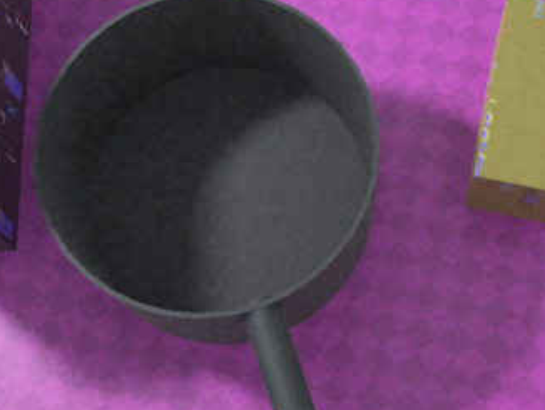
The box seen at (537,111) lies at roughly 684 millimetres from the camera.
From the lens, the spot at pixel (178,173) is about 763 millimetres away.
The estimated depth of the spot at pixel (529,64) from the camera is 693 millimetres.
